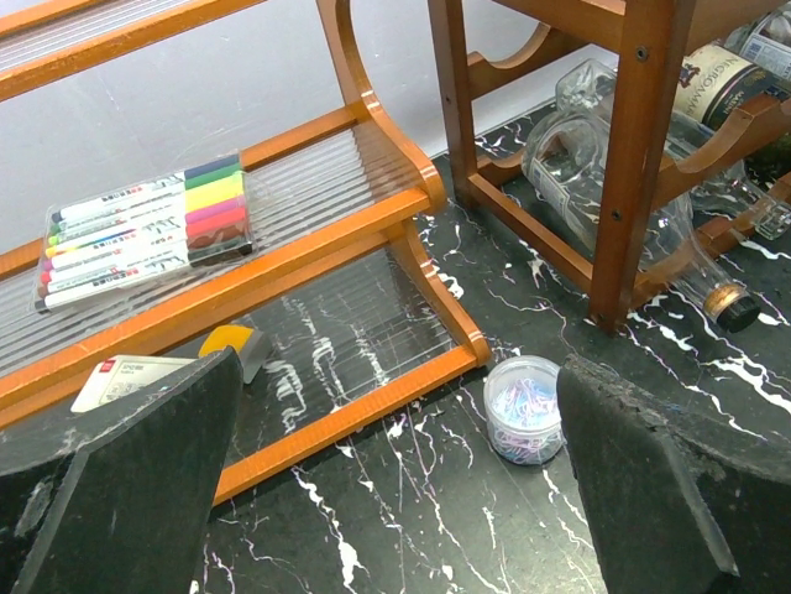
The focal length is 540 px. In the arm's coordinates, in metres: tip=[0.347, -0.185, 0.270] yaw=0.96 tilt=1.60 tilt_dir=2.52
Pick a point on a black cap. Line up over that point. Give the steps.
Black cap: at (738, 316)
Going straight down, the gripper lands at: (464, 593)
Gap right in the image ~ 0.207 m
Gap up in the image ~ 0.151 m
Image right, in the arm's axes = (cos(yaw), sin(yaw)) = (cos(0.96), sin(0.96)) = (0.574, 0.819)
Image up, in the arm's axes = (-sin(yaw), cos(yaw)) = (-0.819, 0.574)
Move = gap right * image right + gap up * image up = 0.207 * (0.574, 0.819) + 0.151 * (-0.819, 0.574) = (-0.005, 0.256) m
Target = tip + move = (0.347, -0.185) + (-0.005, 0.256) = (0.342, 0.071) m
Distance to move = sqrt((-0.005)**2 + 0.256**2) = 0.256 m
Lined up before the move (within 0.02 m)? 0.256 >= 0.02, so no
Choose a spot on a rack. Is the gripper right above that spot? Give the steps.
Rack: at (650, 30)
Going straight down, the gripper lands at: (464, 593)
Gap right in the image ~ 0.125 m
Gap up in the image ~ 0.184 m
Image right, in the arm's axes = (cos(yaw), sin(yaw)) = (cos(0.96), sin(0.96)) = (0.574, 0.819)
Image up, in the arm's axes = (-sin(yaw), cos(yaw)) = (-0.819, 0.574)
Move = gap right * image right + gap up * image up = 0.125 * (0.574, 0.819) + 0.184 * (-0.819, 0.574) = (-0.079, 0.208) m
Target = tip + move = (0.347, -0.185) + (-0.079, 0.208) = (0.268, 0.023) m
Distance to move = sqrt((-0.079)**2 + 0.208**2) = 0.222 m
Lined up (within 0.02 m)? 0.222 >= 0.02, so no
